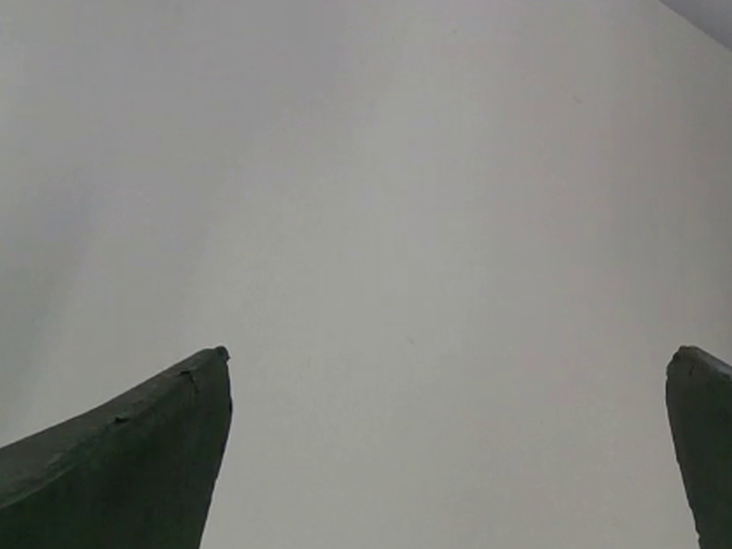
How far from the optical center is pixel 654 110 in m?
0.58

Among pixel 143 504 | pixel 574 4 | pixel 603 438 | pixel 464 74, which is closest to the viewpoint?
pixel 143 504

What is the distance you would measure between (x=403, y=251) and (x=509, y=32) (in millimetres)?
216

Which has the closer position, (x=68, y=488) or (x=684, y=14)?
(x=68, y=488)

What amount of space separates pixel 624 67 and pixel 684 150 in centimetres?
8.3

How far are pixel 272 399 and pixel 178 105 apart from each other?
0.15m

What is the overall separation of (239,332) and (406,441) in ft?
0.32

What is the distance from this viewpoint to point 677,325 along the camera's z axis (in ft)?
1.62

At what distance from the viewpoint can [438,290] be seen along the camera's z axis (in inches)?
16.23

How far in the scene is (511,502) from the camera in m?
0.38

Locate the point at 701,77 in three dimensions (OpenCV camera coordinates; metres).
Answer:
(0.299, -0.176, 0.635)

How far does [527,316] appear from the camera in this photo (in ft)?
1.43

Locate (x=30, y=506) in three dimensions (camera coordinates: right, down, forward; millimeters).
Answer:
(-35, 25, 84)

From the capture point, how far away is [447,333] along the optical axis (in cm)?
40.4

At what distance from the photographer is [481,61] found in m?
0.50

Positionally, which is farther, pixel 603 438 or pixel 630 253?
pixel 630 253

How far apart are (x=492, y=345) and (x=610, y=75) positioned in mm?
277

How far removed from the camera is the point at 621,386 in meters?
0.45

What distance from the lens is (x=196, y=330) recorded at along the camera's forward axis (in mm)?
344

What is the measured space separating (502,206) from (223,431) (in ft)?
1.11

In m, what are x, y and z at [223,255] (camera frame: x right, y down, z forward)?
(-0.065, -0.009, 0.363)

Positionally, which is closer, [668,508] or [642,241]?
[668,508]

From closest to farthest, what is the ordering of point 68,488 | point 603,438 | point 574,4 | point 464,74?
1. point 68,488
2. point 603,438
3. point 464,74
4. point 574,4
